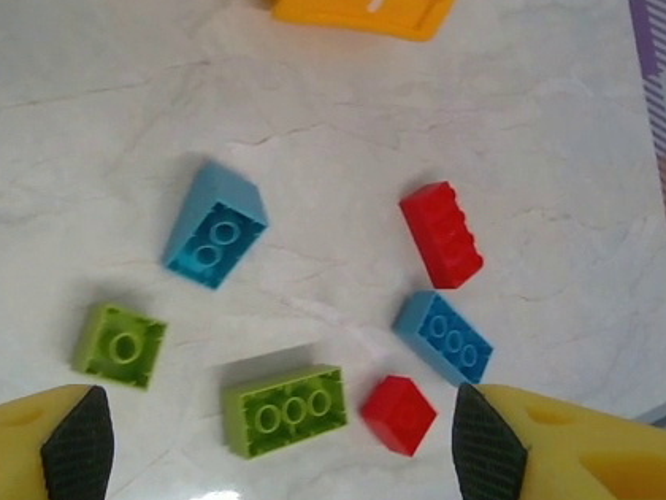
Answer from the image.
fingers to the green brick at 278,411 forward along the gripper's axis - 16.2 centimetres
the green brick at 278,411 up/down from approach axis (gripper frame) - Down 16.7 centimetres
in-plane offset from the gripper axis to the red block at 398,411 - Right 6.8 centimetres and down 19.9 centimetres
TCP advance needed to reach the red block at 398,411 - 19.1 centimetres
